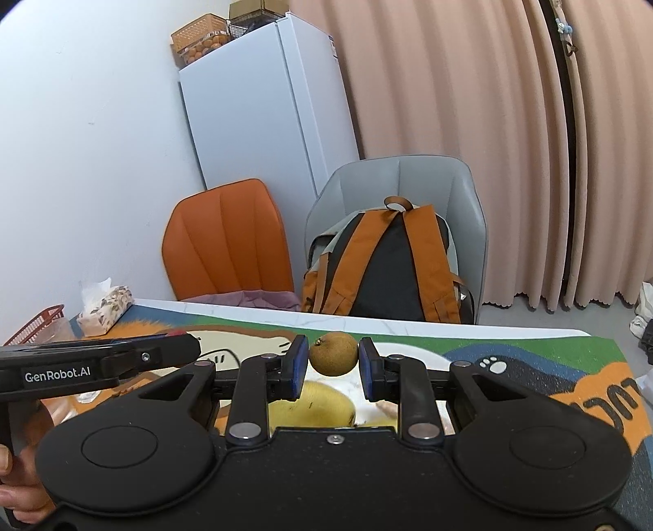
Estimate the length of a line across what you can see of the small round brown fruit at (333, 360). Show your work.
Real span ≈ 2.0 cm
Opposite edges: (333, 331), (333, 377)
Apparent span = 377 − 331 = 46 px
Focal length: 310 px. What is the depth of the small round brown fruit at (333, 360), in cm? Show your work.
Distance from the camera = focal length × real span ÷ apparent span = 310 × 2.0 ÷ 46 = 13.5 cm
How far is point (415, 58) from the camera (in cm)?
104.6
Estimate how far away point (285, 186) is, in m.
1.031
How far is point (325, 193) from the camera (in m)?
0.799
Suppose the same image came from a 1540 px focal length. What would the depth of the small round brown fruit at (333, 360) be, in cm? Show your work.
Distance from the camera = focal length × real span ÷ apparent span = 1540 × 2.0 ÷ 46 = 67.0 cm
